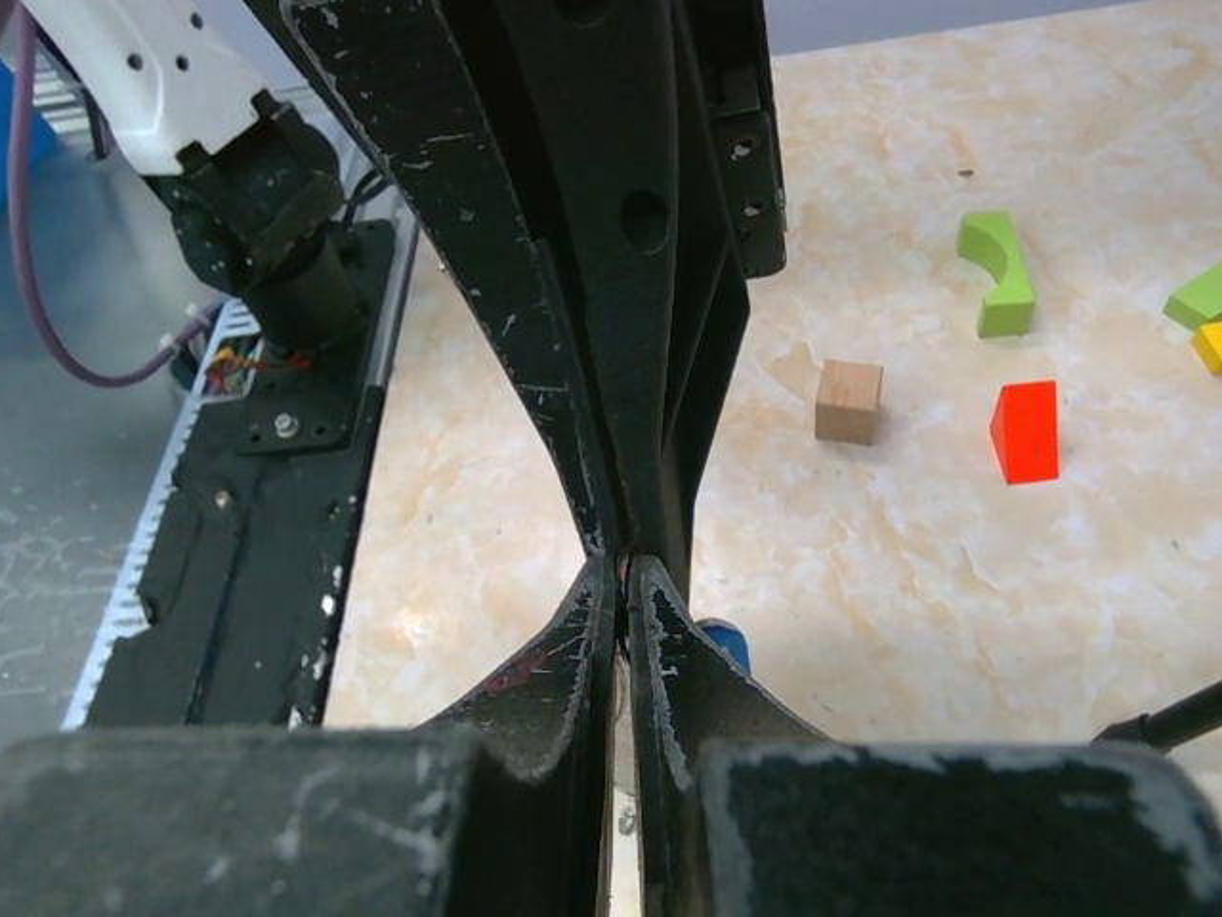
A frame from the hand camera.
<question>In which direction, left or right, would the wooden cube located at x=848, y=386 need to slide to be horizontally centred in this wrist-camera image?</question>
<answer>Left.</answer>
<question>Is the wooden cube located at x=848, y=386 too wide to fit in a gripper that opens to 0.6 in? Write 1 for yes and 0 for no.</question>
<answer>1</answer>
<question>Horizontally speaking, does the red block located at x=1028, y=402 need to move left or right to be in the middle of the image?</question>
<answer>Left.</answer>
